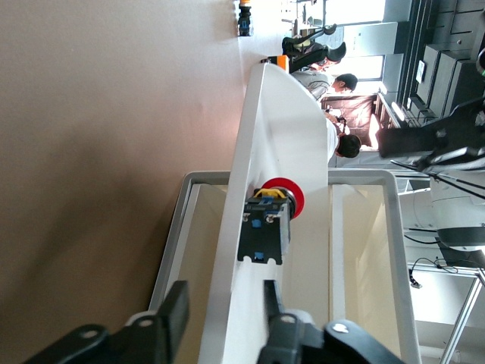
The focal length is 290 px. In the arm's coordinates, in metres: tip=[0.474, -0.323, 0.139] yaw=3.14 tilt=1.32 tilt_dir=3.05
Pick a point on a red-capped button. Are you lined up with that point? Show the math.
Red-capped button: pixel (270, 219)
Spot straight below the gripper: (25, 270)
Offset right in the picture ≈ 0.038 m
Offset up in the picture ≈ 0.035 m
Picture right, in the arm's axes = (cos(yaw), sin(yaw)) = (cos(3.14), sin(3.14)) = (-1.000, 0.002)
Picture up, in the arm's axes = (-sin(yaw), cos(yaw)) = (-0.002, -1.000)
Move = offset right * picture right + offset up * picture up = 0.038 * (-1.000, 0.002) + 0.035 * (-0.002, -1.000) = (-0.038, -0.035) m
Goal = tip + move = (0.474, -0.323) + (-0.038, -0.035) = (0.436, -0.358) m
Distance to move = sqrt((-0.038)^2 + (-0.035)^2) = 0.052 m
Lined up (within 0.02 m)? 0.052 >= 0.02, so no
